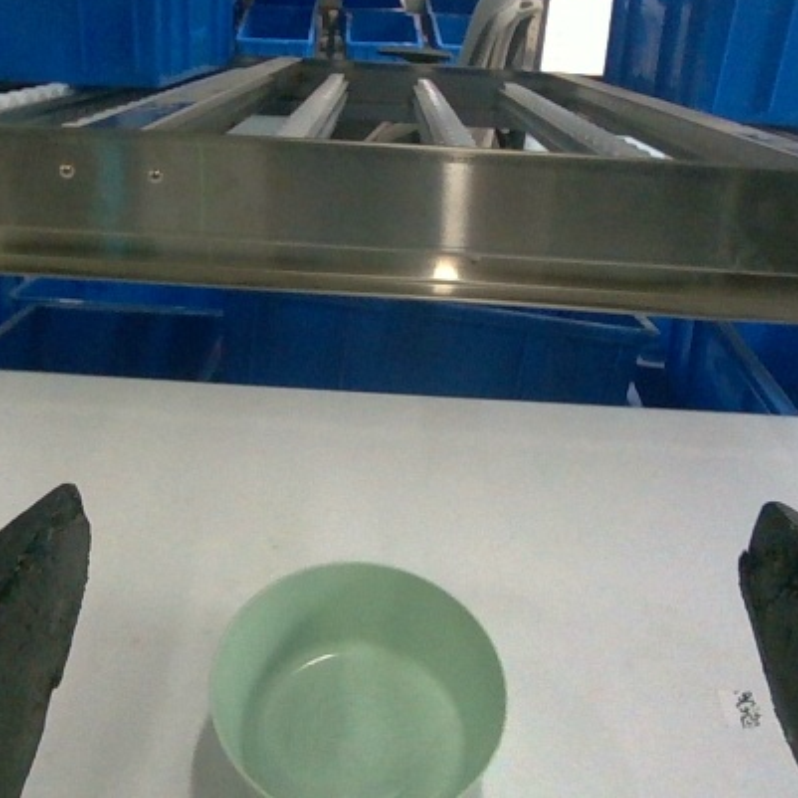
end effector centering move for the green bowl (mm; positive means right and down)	(-3, +257)
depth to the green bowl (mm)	371
